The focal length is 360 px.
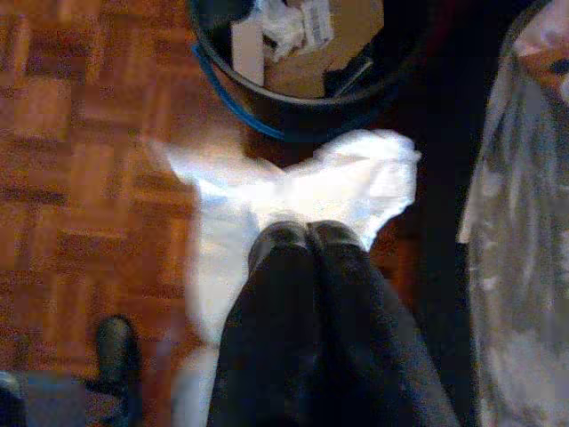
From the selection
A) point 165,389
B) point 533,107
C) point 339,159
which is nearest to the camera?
point 339,159

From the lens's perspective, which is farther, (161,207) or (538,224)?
(161,207)

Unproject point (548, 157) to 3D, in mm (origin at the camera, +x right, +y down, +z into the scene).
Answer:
(208, -43, 279)

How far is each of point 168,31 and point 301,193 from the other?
2.239 feet

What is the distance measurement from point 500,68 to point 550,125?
0.237 feet

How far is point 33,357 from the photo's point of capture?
62.1 centimetres

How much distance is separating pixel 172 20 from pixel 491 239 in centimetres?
65.4

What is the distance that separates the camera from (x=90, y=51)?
0.663m

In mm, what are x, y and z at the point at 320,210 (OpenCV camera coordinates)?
(12, 0, 115)

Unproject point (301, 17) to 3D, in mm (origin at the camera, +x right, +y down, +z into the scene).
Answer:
(25, -285, 516)

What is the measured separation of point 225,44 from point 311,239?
1.717ft

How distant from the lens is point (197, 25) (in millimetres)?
448

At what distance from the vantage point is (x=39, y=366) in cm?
61.9

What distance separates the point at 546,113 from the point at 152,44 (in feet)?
2.112

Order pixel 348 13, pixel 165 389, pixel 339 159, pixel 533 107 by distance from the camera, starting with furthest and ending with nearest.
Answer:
pixel 165 389
pixel 348 13
pixel 533 107
pixel 339 159

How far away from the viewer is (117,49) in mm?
663

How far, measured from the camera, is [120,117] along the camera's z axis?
65.2 cm

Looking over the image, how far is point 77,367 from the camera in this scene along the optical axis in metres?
0.621

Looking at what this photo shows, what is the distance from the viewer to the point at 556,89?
0.837ft

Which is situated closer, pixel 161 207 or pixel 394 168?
pixel 394 168

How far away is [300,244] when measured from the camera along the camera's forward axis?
3.06 inches

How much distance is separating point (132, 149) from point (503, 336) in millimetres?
623

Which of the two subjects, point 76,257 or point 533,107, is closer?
point 533,107
